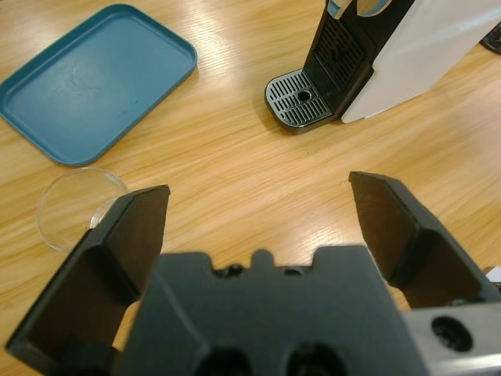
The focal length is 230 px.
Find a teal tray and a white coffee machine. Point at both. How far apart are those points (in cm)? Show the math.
Teal tray: at (95, 78), depth ≈ 31.1 cm
White coffee machine: at (407, 47), depth ≈ 22.4 cm
Gap across the image ≈ 36.6 cm
Depth gap = 31.1 − 22.4 = 8.7 cm
Distance = √(gap across the image² + depth gap²) = √(36.6² + 8.7²) = 37.6 cm
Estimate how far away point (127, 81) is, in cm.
31.6
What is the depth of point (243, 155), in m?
0.312
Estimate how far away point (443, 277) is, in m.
0.068
